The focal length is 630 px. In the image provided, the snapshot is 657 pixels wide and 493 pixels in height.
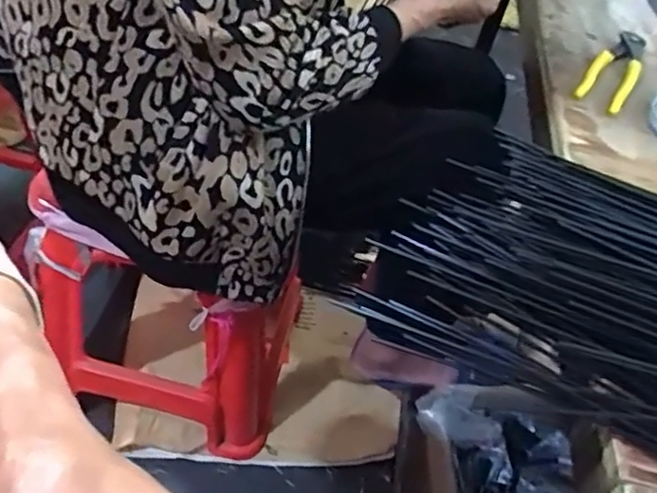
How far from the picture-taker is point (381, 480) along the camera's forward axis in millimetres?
1073

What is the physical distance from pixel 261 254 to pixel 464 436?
448 mm

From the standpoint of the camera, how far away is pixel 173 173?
630 millimetres

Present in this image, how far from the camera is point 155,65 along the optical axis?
602 mm

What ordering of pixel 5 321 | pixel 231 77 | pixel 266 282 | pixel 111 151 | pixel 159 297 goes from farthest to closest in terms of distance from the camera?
pixel 159 297, pixel 266 282, pixel 111 151, pixel 231 77, pixel 5 321

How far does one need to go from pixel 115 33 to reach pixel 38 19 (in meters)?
0.08

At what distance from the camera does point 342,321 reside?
121.4cm

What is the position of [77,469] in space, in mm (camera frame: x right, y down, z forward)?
(-78, 69, 196)

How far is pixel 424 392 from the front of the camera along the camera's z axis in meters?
0.98

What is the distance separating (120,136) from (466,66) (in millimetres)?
468

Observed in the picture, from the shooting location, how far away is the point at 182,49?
538 millimetres

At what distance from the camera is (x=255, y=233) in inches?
26.48

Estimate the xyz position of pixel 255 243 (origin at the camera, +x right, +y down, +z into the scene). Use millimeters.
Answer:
(-79, -4, 679)

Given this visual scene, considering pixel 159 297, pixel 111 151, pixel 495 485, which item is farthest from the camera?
pixel 159 297

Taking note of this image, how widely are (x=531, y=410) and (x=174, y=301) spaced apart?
0.67 m

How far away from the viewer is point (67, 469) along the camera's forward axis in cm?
19.5

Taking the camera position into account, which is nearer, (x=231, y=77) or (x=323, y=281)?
(x=231, y=77)

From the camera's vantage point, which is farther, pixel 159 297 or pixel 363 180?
pixel 159 297

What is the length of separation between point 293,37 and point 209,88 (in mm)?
88

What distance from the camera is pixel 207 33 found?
517 millimetres

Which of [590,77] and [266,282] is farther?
[266,282]

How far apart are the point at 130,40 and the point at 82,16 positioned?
47 mm

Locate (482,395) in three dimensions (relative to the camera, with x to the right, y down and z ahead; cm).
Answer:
(23.1, 22.5, 94.2)
